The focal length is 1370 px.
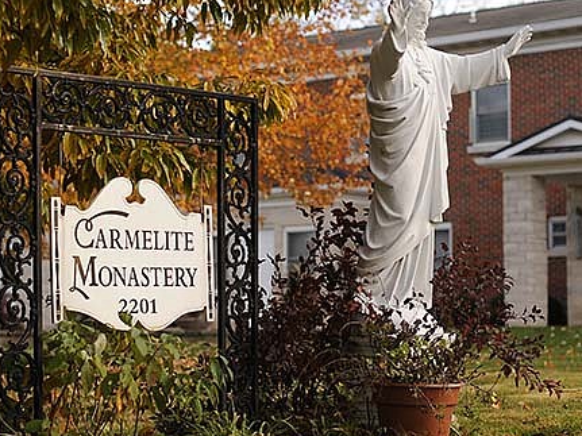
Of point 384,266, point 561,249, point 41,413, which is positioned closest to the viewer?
point 41,413

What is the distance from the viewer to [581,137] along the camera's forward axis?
23884mm

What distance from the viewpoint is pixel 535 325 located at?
23.7 meters

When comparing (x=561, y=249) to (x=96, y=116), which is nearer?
(x=96, y=116)

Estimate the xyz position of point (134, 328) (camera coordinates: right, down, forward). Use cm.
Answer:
(-91, 64, 799)

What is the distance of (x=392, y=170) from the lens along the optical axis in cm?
946

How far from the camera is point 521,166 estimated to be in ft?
80.2

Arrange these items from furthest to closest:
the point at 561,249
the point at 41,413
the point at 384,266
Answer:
the point at 561,249, the point at 384,266, the point at 41,413

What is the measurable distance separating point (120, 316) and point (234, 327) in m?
1.31

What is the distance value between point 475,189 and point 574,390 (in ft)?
56.5

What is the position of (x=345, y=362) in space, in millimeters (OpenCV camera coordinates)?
(353, 944, 8976)

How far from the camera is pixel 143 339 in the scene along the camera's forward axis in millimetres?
7947

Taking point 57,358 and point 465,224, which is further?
point 465,224

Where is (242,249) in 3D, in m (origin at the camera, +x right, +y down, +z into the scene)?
(-0.31, 0.20, 8.90)

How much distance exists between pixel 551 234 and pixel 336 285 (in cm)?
1874

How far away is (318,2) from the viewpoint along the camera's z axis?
9560 mm

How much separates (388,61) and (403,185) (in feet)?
2.93

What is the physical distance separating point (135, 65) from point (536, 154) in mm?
14168

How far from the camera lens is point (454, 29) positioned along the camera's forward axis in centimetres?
2971

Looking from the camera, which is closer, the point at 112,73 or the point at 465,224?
the point at 112,73

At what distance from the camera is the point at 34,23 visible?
821 cm

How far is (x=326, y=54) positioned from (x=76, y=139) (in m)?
13.6

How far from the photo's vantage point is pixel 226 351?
877 centimetres
